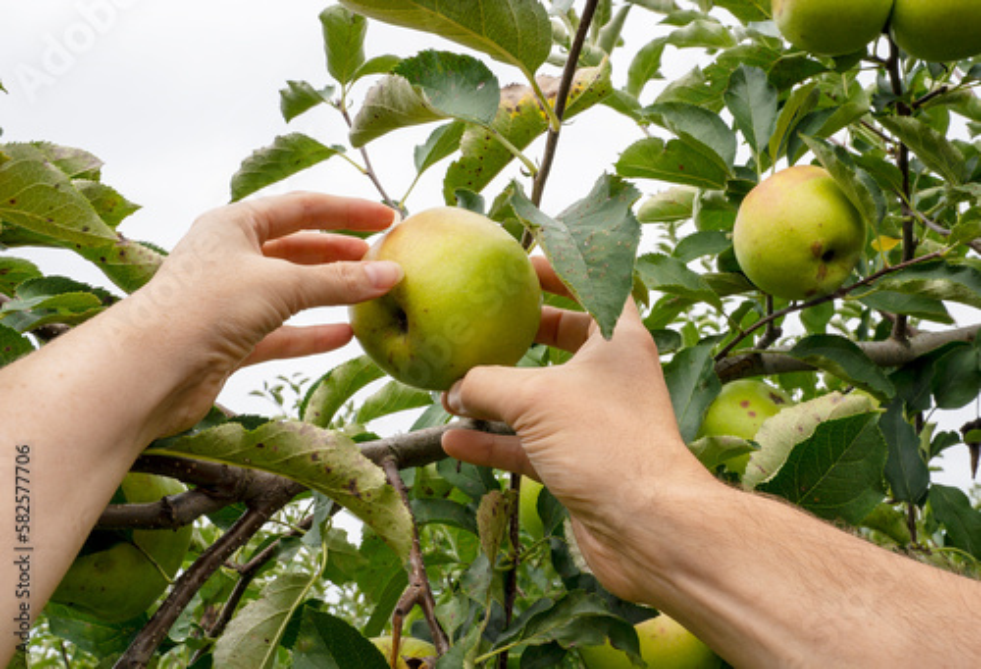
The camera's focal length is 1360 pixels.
- Do you know how wide the large green apple near [450, 299] is? Reply in plain English.
- The true width of the large green apple near [450, 299] is 7.6cm.
- what length is the apple leaf near [307, 467]
Reply in plain English.
- At full length, the apple leaf near [307, 467] measures close to 10.8cm.
- Compute the depth of the large green apple near [450, 299] in camera coordinates. Reply in plain English.
- The range from the camera to the large green apple near [450, 299] is 55.4cm.
- Distance between the large green apple near [450, 299] and the apple leaf near [307, 467] please
Reply in plain English.
- The direct distance between the large green apple near [450, 299] and the apple leaf near [307, 467] works out to 9.2cm.
